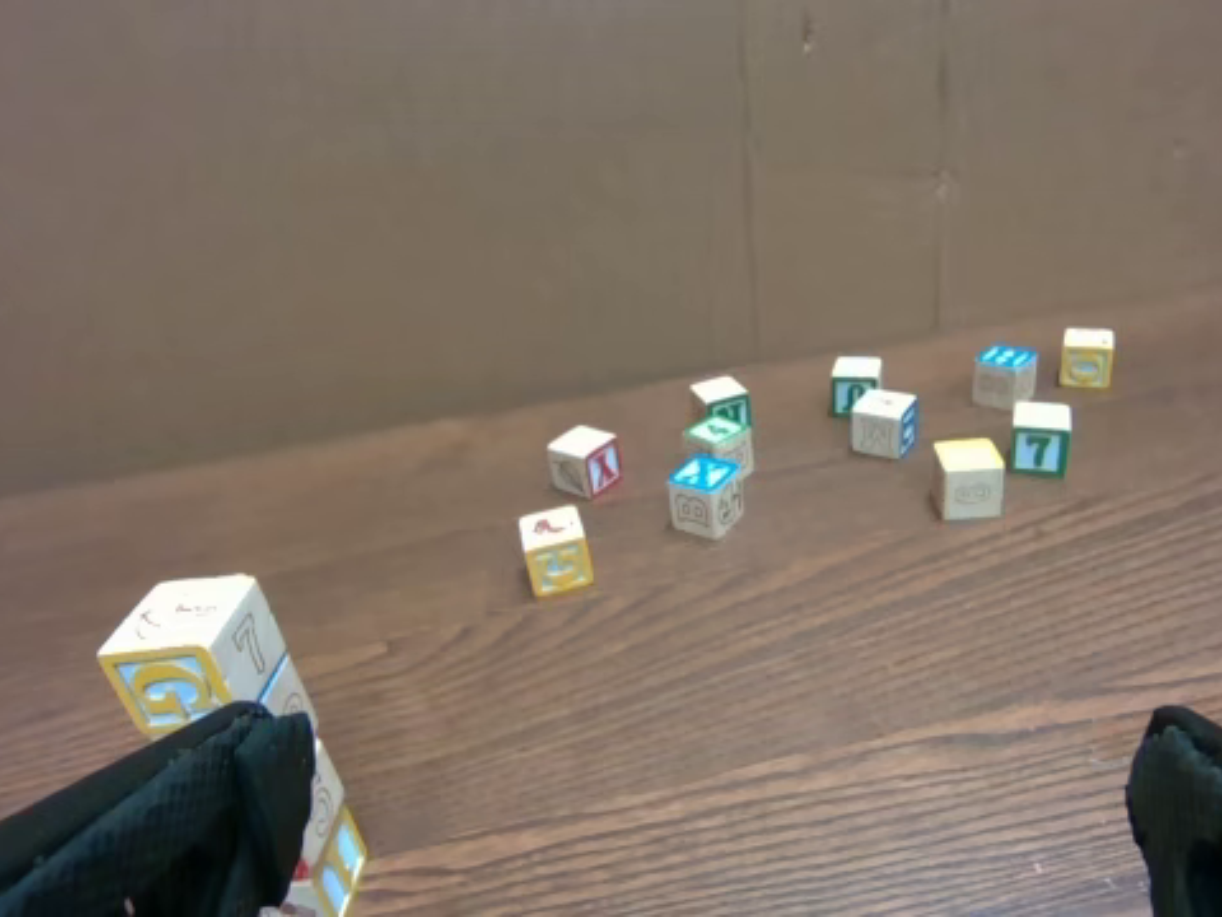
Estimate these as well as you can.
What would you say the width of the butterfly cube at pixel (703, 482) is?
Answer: 3.8 cm.
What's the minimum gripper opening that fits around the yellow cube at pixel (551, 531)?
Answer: 3.1 cm.
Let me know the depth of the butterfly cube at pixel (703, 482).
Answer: 43.5 cm.
